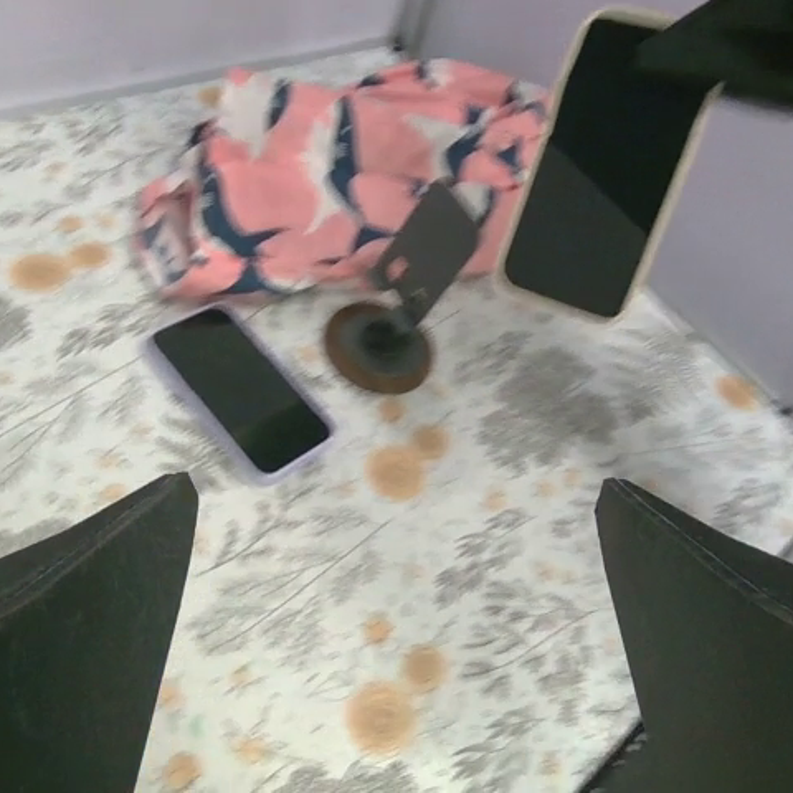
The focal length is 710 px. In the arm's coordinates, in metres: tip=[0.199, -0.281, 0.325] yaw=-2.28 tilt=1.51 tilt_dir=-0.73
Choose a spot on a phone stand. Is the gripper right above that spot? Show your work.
Phone stand: pixel (379, 354)
Where the gripper would land: (249, 763)
Error right in the image ≈ 0.064 m
Error up in the image ≈ 0.304 m
Image right, in the arm's axes = (cos(yaw), sin(yaw)) = (cos(-2.28), sin(-2.28)) = (-0.651, -0.759)
Image up, in the arm's axes = (-sin(yaw), cos(yaw)) = (0.759, -0.651)
Move = error right * image right + error up * image up = 0.064 * (-0.651, -0.759) + 0.304 * (0.759, -0.651) = (0.189, -0.246) m
Goal = tip + move = (0.199, -0.281) + (0.189, -0.246) = (0.388, -0.527) m
Distance to move = sqrt(0.189^2 + (-0.246)^2) = 0.310 m
Lined up (within 0.02 m)? 0.310 >= 0.02, so no
